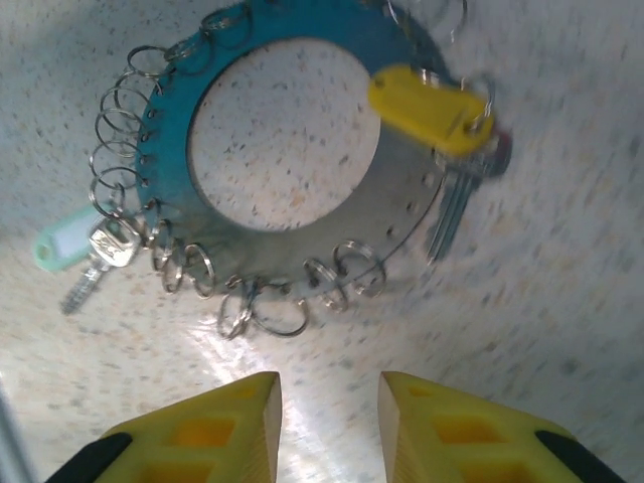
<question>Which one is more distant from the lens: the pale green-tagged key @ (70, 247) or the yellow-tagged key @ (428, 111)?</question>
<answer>The pale green-tagged key.</answer>
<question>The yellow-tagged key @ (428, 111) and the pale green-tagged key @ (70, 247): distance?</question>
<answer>17.0 centimetres.</answer>
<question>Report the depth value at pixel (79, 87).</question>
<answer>20.6 centimetres.</answer>
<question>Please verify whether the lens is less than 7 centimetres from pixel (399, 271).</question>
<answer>No.</answer>
